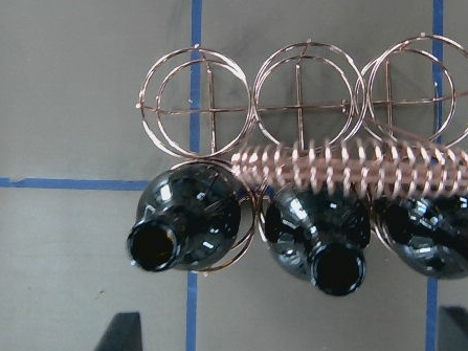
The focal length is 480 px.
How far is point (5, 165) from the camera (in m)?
0.496
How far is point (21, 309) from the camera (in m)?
0.497
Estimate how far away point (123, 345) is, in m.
0.124
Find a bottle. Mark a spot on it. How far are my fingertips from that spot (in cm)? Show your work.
Where the fingertips would meet: pixel (287, 319), depth ≈ 16.0 cm
Bottle: pixel (188, 211), depth ≈ 26.9 cm
Ahead = object depth - fingertip depth = 26.9 - 16.0 = 10.9 cm
Right of the fingertips ≈ -4.7 cm
Down from the fingertips ≈ -1.9 cm
Total distance = √(ahead² + right² + down²) = √(10.9² + (-4.7)² + (-1.9)²) = 12.0 cm
